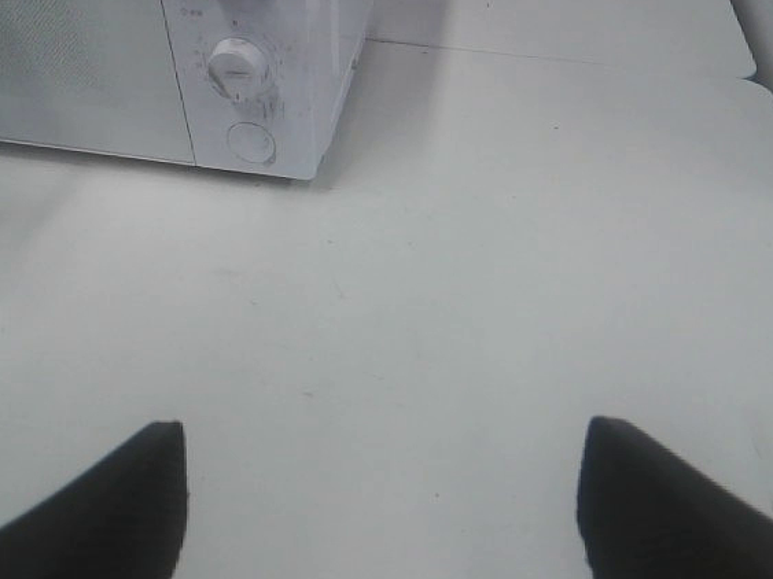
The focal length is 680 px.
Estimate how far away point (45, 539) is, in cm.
7.9
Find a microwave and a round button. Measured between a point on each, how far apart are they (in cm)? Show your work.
Microwave: pixel (212, 77), depth ≈ 44.6 cm
Round button: pixel (251, 142), depth ≈ 50.0 cm
Difference in the image plane ≈ 3.3 cm
Depth difference = 50.0 - 44.6 = 5.4 cm
Straight-line distance = √(difference in the image plane² + depth difference²) = √(3.3² + 5.4²) = 6.3 cm
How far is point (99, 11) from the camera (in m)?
0.443
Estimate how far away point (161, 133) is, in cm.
50.8
